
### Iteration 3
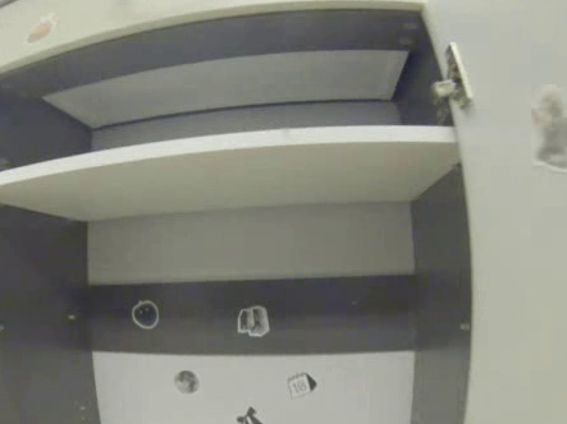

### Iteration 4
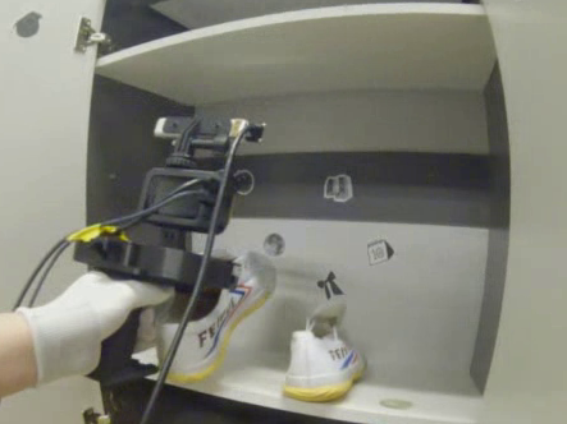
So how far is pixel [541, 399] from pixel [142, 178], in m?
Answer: Roughly 0.576 metres.
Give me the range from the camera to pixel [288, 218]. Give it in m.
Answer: Roughly 0.660 metres.
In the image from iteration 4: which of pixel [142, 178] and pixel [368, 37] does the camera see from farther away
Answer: Pixel [142, 178].
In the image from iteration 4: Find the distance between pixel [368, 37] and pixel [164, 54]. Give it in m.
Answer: Roughly 0.241 metres.
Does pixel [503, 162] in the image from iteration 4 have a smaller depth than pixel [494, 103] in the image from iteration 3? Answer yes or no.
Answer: No.
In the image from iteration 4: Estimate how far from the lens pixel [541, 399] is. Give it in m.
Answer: Roughly 0.192 metres.
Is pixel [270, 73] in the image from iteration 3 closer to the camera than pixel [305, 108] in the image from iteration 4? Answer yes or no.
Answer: Yes.
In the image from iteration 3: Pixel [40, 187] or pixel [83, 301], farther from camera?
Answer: Pixel [83, 301].
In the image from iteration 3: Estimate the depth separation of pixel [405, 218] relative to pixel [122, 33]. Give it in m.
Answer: Roughly 0.199 metres.
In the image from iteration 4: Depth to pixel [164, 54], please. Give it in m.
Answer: Roughly 0.463 metres.
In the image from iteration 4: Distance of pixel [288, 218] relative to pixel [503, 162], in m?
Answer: Roughly 0.345 metres.
